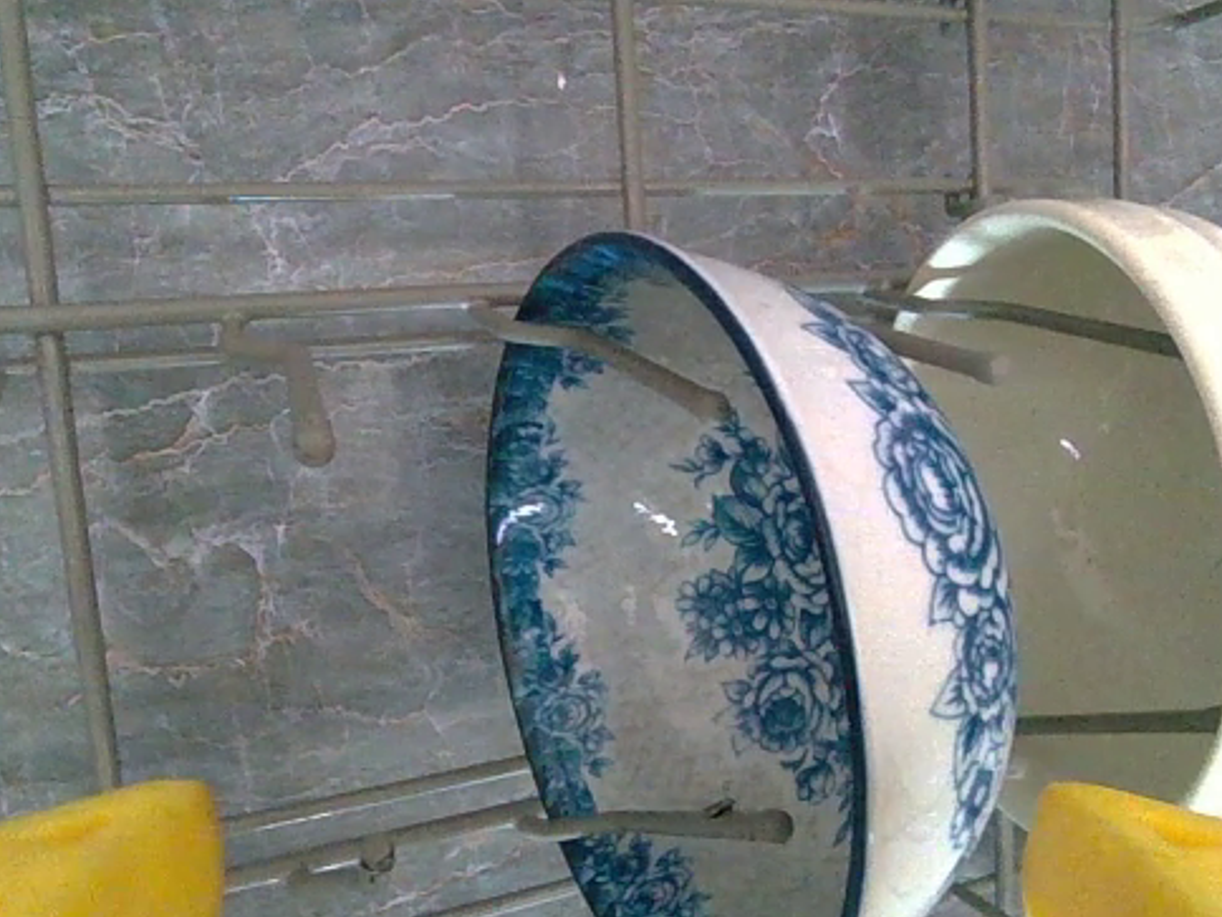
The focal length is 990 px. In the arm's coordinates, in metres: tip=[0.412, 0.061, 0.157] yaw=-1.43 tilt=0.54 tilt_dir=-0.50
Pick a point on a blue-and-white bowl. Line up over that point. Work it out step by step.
Blue-and-white bowl: pixel (756, 612)
Going straight down, the gripper lands at: (417, 600)
Gap right in the picture ≈ 0.055 m
Gap up in the picture ≈ 0.004 m
Picture right, in the arm's axes = (cos(yaw), sin(yaw)) = (cos(-1.43), sin(-1.43)) = (0.140, -0.990)
Picture up, in the arm's axes = (-sin(yaw), cos(yaw)) = (0.990, 0.140)
Move = gap right · picture right + gap up · picture up = 0.055 · (0.140, -0.990) + 0.004 · (0.990, 0.140) = (0.012, -0.054) m
Target = tip + move = (0.412, 0.061) + (0.012, -0.054) = (0.424, 0.007) m
Length of the move = √(0.012² + (-0.054)²) = 0.055 m
Lined up before moving (within 0.02 m)? 0.055 ≥ 0.02, so no
